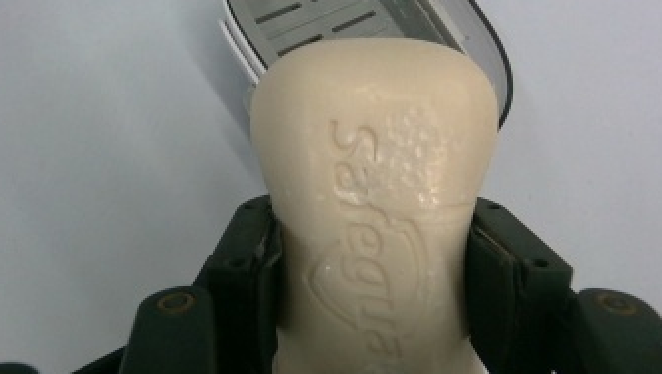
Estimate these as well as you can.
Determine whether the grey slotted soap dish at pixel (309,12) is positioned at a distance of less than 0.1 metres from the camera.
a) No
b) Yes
a
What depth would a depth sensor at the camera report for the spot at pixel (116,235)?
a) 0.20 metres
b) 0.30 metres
a
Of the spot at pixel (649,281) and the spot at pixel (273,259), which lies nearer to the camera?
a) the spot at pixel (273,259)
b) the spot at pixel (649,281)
a
